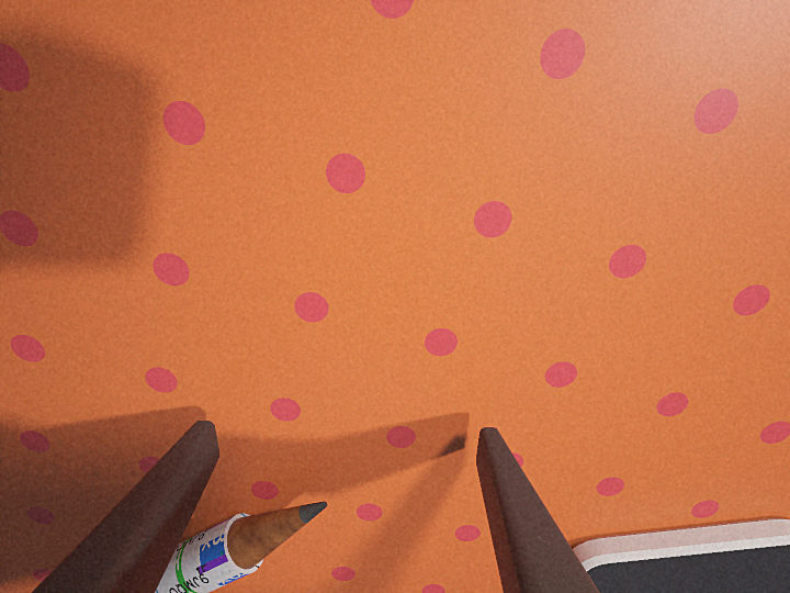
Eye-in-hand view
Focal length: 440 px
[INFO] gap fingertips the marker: 4.7 centimeters
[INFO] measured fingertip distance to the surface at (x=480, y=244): 5.9 centimeters
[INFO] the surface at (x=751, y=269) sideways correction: 9.0 centimeters right
